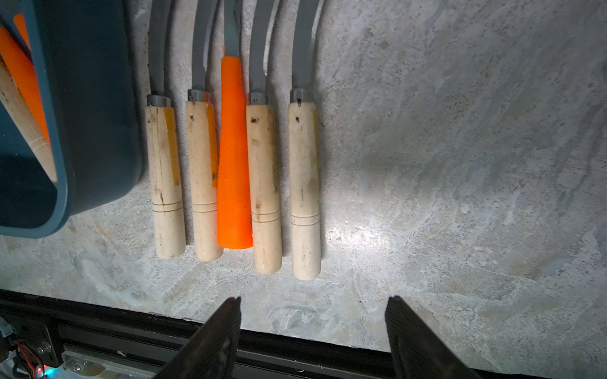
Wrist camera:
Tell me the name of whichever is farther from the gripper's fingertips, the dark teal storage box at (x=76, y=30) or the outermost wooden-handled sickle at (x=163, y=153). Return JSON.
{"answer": "dark teal storage box"}

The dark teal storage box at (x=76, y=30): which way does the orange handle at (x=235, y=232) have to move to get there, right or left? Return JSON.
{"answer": "left"}

